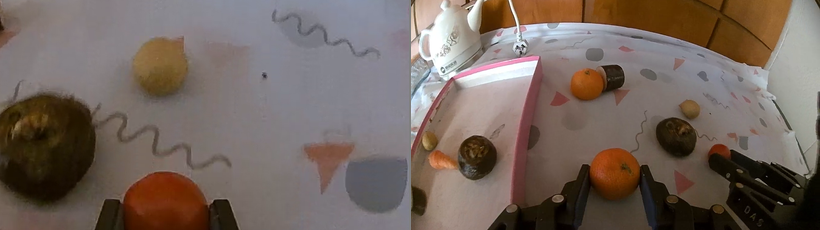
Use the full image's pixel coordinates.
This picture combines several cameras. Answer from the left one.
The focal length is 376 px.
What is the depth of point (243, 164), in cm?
15.0
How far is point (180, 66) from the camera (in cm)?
17.0
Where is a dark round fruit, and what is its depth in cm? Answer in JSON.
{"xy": [41, 147], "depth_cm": 13.2}
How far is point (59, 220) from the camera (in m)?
0.136
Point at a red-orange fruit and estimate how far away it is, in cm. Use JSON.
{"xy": [166, 215], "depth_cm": 11.2}
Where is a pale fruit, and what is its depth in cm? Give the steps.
Position in the image: (160, 66)
Endpoints: (160, 37), (160, 97)
Apparent size = 97 − 37 = 60 px
Physical size ≈ 2.9 cm
Depth = focal length × physical size / apparent size = 376 × 2.9 / 60 = 18.2 cm
